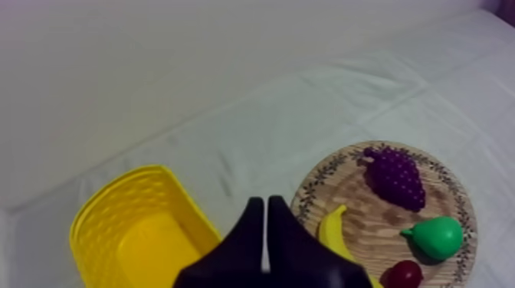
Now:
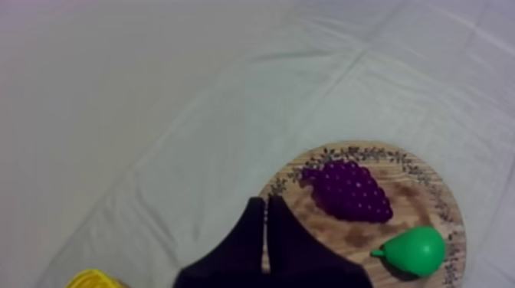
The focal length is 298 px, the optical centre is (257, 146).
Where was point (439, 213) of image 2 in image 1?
[460, 218]
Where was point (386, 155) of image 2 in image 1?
[428, 163]
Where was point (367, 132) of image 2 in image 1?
[416, 143]
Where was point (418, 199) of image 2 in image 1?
[446, 203]
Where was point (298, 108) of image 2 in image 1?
[366, 110]
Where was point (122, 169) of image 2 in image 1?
[201, 110]
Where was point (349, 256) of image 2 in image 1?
[382, 229]
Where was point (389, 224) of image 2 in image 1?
[419, 214]
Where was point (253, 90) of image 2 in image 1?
[332, 87]
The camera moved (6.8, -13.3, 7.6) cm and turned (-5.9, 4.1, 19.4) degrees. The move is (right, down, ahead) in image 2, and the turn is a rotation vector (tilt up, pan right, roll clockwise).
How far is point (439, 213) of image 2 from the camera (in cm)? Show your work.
Match in image 1: (460, 218)
Lens distortion: too large to triangulate
Depth ≈ 36.1 cm
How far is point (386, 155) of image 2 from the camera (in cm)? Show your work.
Match in image 1: (428, 163)
Lens distortion: too large to triangulate
Depth ≈ 42.0 cm
